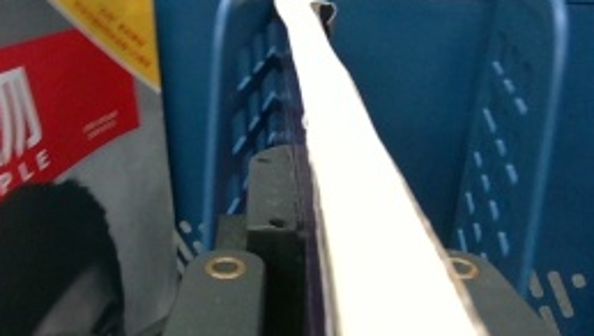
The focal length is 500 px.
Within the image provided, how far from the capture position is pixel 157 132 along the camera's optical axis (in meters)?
0.232

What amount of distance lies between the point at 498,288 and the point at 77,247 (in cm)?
16.5

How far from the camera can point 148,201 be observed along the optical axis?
0.777 feet

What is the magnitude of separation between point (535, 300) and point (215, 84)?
0.203m

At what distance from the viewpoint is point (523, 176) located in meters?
0.134

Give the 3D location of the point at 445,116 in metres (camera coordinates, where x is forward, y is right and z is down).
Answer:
(0.214, 0.062, -0.022)

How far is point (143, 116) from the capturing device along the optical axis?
0.733ft

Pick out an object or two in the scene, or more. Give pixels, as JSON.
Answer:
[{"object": "magazine", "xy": [381, 261]}]

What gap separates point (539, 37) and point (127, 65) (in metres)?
0.157

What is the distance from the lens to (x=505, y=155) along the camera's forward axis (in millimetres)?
157

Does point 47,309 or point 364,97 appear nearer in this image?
point 47,309

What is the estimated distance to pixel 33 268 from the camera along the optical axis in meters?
0.166

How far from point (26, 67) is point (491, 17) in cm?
16.8

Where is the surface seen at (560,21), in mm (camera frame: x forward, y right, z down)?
(120, 62, -35)

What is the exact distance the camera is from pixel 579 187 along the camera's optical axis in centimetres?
21.9

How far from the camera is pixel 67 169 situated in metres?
0.183

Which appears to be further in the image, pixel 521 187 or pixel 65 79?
pixel 65 79

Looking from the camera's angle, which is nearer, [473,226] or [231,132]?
[231,132]
